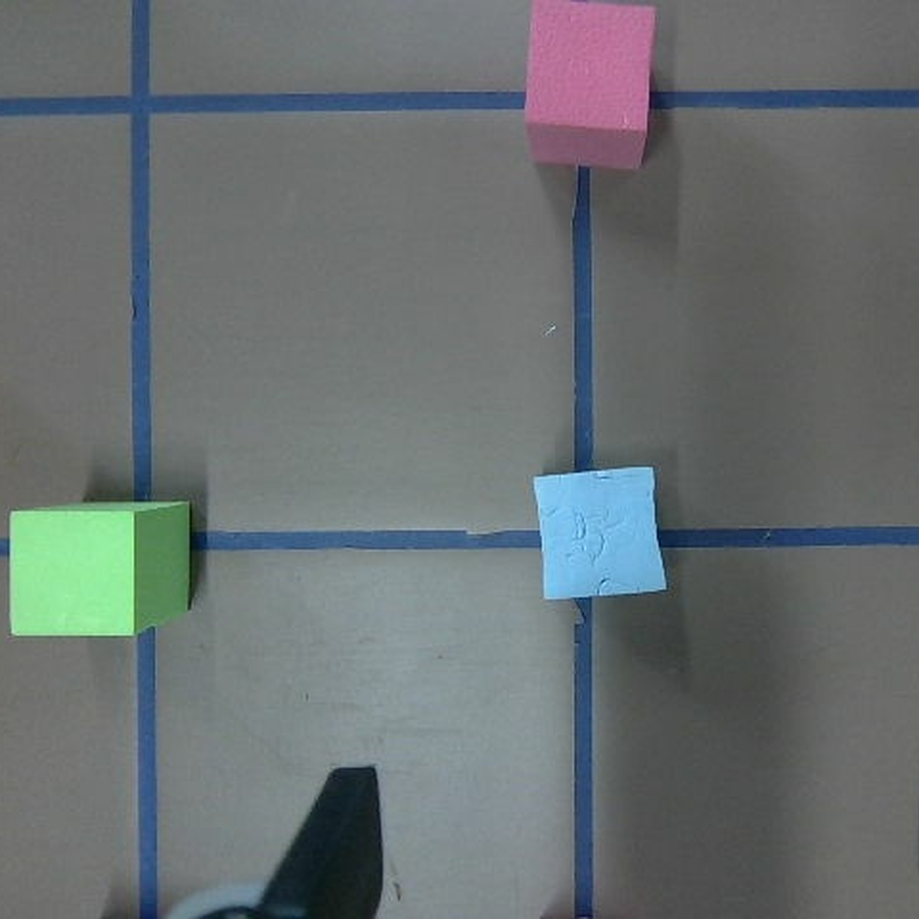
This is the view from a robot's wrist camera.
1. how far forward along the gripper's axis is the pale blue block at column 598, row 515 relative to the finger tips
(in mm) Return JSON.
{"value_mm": 269}
